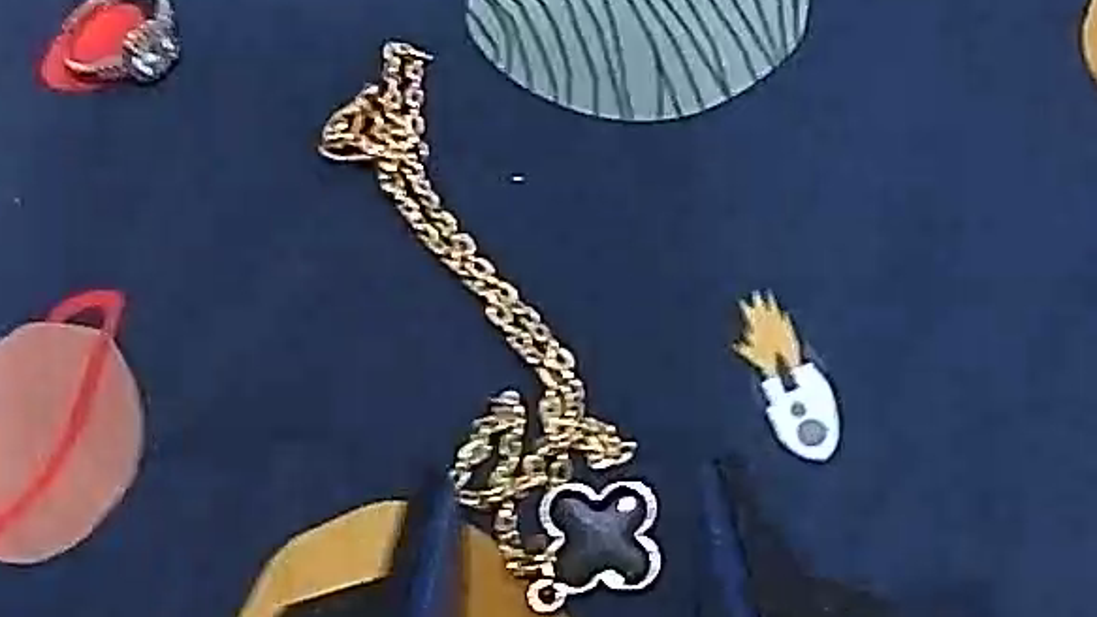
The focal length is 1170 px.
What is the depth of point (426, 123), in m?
0.159
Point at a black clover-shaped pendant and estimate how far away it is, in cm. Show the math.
Position in the image: (599, 535)
Endpoints: (544, 548), (657, 545)
Size in the image = √((657 − 544)² + (548 − 545)²) = 113 px
Physical size ≈ 1.3 cm
Distance from the camera = focal length × physical size / size in the image = 1170 × 1.3 / 113 = 13.5 cm
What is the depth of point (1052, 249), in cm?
13.6
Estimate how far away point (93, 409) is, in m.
0.143
